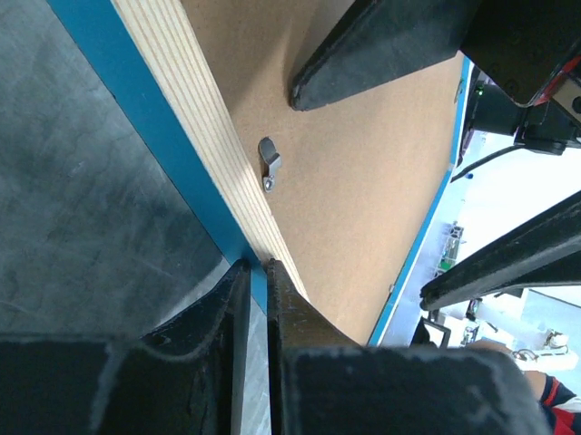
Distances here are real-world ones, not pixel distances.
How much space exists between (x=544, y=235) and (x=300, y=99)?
0.087 m

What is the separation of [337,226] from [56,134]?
0.561 ft

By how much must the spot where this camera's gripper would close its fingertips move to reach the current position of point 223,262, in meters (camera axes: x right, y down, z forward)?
(-0.014, -0.001, 0.006)

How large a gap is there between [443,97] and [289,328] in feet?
1.199

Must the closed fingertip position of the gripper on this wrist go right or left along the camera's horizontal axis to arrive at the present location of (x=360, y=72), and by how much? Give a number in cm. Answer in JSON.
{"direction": "right", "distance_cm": 3.8}

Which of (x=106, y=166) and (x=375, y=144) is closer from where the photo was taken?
(x=106, y=166)

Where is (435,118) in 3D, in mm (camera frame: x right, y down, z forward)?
(139, -95, 381)

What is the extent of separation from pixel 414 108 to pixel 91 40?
0.271 meters

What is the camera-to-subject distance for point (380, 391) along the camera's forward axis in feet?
0.103

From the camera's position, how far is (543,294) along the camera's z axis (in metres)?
2.382

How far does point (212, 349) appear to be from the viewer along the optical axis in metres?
0.066

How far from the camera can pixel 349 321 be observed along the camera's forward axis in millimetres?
317

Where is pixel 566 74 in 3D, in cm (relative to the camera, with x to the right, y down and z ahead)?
(9.4, -4.9, 13.7)

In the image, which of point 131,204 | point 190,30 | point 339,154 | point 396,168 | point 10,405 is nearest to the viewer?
point 10,405

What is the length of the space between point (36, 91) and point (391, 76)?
0.122 m

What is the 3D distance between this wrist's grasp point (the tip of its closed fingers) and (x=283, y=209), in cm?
3.2

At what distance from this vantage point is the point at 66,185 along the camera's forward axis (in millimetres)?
89

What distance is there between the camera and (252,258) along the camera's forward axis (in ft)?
0.460

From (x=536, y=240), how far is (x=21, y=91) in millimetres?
114

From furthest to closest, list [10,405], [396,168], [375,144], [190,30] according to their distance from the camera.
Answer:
[396,168] > [375,144] > [190,30] > [10,405]

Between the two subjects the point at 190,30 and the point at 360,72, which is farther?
the point at 360,72

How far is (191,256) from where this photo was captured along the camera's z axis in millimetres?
136

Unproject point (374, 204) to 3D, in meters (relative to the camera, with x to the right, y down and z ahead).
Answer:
(0.061, -0.010, 0.289)

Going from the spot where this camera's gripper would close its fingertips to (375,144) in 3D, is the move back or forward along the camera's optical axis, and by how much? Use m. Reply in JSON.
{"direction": "forward", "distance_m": 0.103}

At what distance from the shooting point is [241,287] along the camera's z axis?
0.116m

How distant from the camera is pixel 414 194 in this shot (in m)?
0.398

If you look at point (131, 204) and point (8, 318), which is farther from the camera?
point (131, 204)
